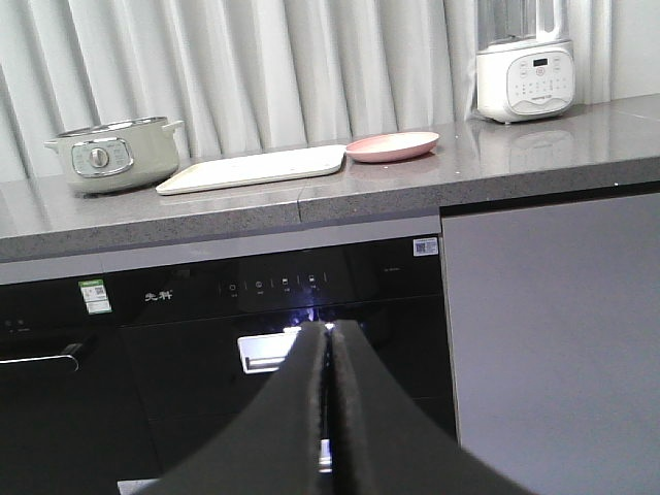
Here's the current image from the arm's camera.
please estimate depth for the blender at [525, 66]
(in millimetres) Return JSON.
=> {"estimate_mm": 1137}
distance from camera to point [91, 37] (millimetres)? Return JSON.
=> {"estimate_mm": 1394}
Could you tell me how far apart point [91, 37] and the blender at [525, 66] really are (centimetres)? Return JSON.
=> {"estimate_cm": 112.1}
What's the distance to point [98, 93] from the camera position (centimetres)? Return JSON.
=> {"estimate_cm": 143.3}
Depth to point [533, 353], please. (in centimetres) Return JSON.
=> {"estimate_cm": 90.5}
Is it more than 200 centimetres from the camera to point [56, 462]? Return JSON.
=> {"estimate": false}
